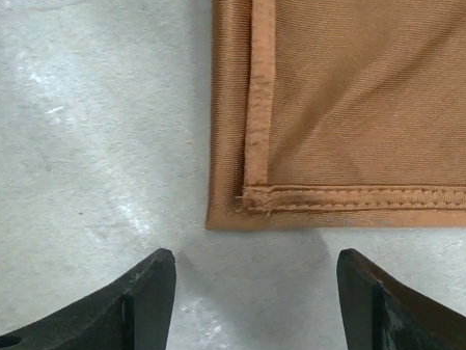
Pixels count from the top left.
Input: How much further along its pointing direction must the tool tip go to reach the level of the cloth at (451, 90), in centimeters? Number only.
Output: 4.1
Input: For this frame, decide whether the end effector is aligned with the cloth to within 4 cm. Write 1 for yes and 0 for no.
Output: 0
